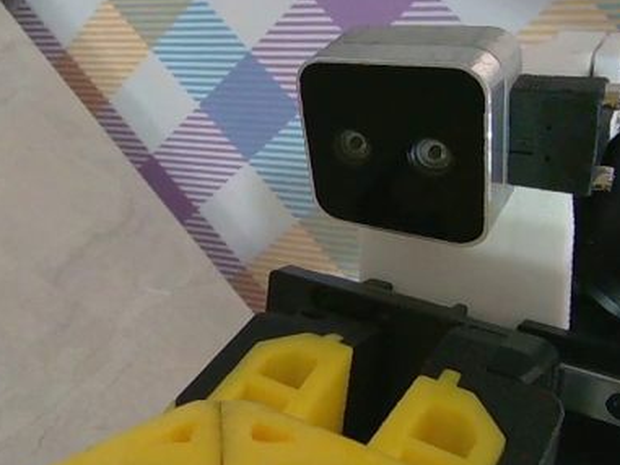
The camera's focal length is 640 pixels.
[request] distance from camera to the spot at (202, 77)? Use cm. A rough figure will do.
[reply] 71 cm or so.
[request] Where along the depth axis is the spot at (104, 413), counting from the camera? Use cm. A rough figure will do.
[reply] I'd say 45 cm.
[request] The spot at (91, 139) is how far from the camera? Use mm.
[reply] Around 648 mm.
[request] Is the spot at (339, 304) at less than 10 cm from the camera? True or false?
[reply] False
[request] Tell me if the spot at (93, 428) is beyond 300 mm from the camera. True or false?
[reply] True
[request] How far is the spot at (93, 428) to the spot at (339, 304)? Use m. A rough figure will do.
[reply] Around 0.34 m, point to point.
